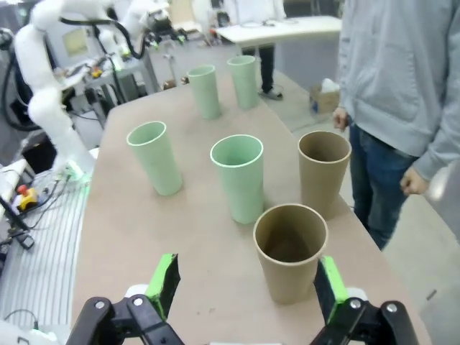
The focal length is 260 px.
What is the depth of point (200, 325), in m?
0.373
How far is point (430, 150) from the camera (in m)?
0.485
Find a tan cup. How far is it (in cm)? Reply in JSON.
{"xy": [325, 151], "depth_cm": 46.2}
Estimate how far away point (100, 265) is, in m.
0.533
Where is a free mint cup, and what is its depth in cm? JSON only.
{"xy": [237, 154], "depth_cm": 48.8}
